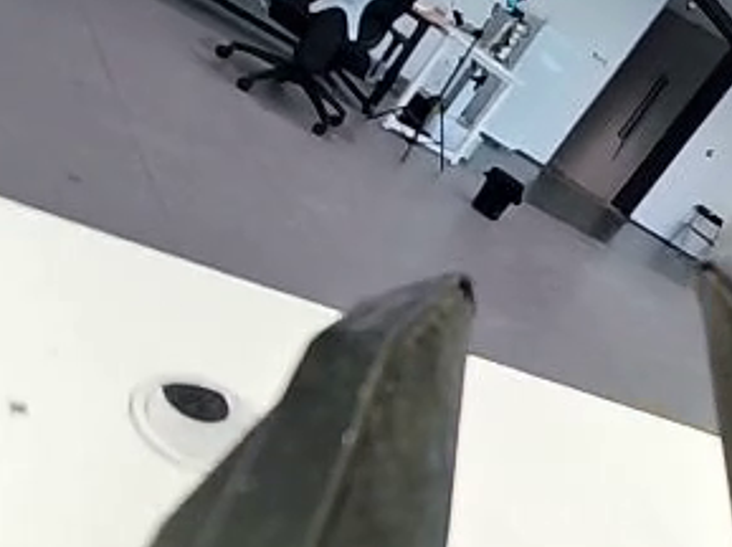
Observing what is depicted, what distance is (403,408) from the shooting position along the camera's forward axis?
0.243 feet

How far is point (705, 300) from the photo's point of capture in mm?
81

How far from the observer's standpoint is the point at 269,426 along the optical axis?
0.070 m

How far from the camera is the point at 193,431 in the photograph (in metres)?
0.381

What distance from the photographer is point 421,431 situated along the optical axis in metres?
0.078

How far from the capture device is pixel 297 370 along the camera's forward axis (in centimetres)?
7.5
